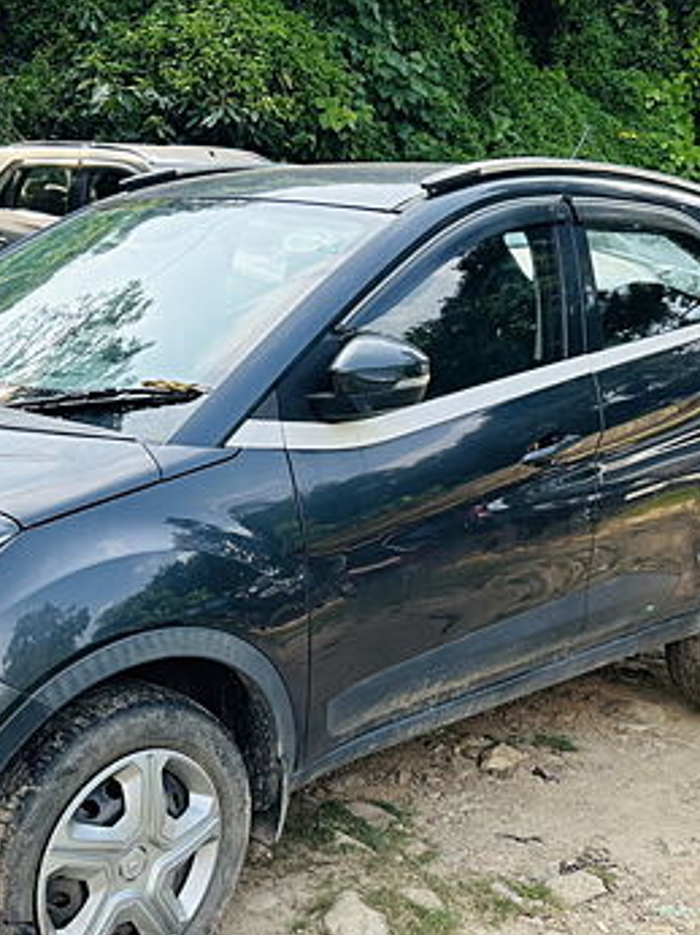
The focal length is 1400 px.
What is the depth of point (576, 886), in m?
3.52
